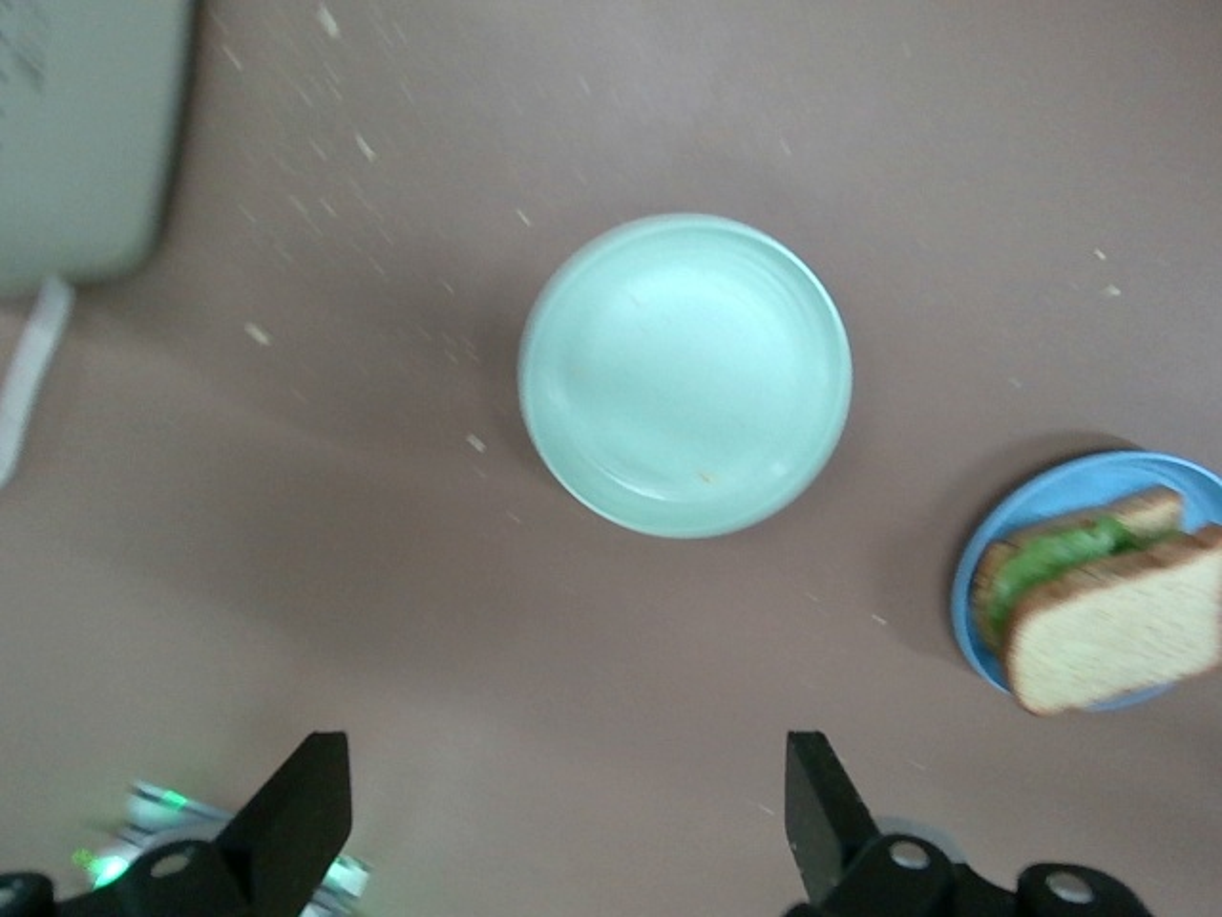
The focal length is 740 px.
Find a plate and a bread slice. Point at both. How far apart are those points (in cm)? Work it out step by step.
Plate: pixel (684, 367), depth ≈ 46.6 cm
Bread slice: pixel (1131, 621), depth ≈ 46.2 cm
Difference across the image ≈ 32.4 cm
Depth difference = 46.6 - 46.2 = 0.4 cm
Straight-line distance = sqrt(difference across the image^2 + depth difference^2) = sqrt(32.4^2 + 0.4^2) = 32.4 cm
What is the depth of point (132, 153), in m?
0.38
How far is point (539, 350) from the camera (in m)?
0.45
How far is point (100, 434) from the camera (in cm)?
48.9
